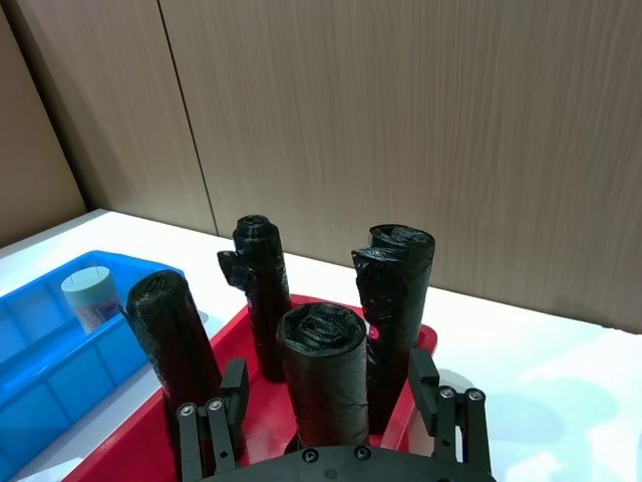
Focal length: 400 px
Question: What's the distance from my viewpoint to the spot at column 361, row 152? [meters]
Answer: 0.467

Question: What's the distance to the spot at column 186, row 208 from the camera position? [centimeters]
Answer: 71.5

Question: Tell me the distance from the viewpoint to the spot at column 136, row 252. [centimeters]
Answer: 68.0

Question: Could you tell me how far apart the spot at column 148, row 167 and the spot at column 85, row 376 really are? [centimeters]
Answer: 45.1

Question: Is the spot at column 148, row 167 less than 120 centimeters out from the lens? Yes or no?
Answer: Yes

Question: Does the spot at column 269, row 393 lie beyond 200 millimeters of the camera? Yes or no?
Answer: Yes

